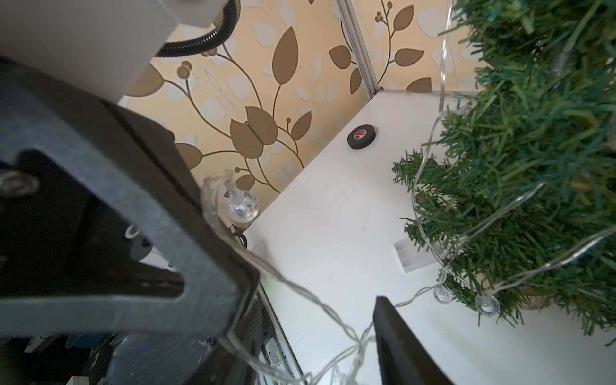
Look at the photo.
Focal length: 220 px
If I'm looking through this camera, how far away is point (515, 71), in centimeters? The depth is 11.5 centimeters.
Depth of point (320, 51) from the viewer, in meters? 0.735 meters from the camera.
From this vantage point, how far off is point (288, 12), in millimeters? Point (288, 12) sits about 642 millimeters away.
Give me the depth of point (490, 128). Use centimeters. About 12.1 centimeters from the camera.
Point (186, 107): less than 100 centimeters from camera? yes
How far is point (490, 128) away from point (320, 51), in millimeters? It's about 738 millimeters.
